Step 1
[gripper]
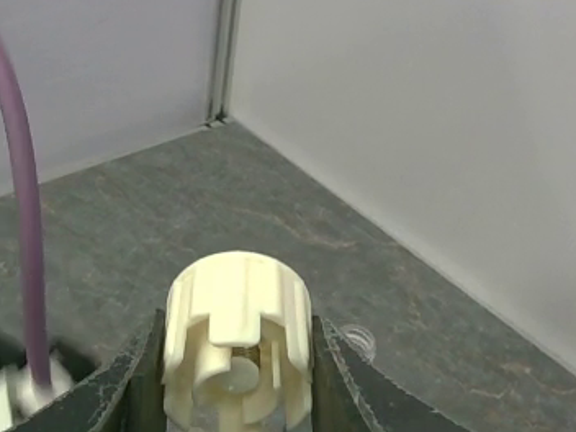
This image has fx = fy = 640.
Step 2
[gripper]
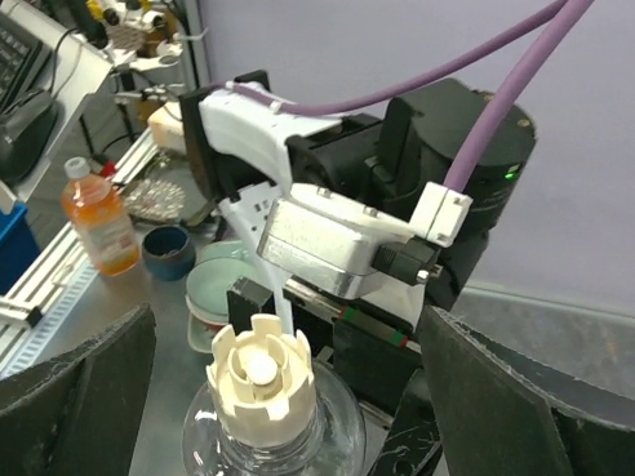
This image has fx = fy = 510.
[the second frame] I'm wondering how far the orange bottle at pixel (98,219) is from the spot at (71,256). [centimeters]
17.0 cm

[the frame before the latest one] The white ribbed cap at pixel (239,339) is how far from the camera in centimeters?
11.6 cm

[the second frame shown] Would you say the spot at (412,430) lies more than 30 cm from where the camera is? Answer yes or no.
no

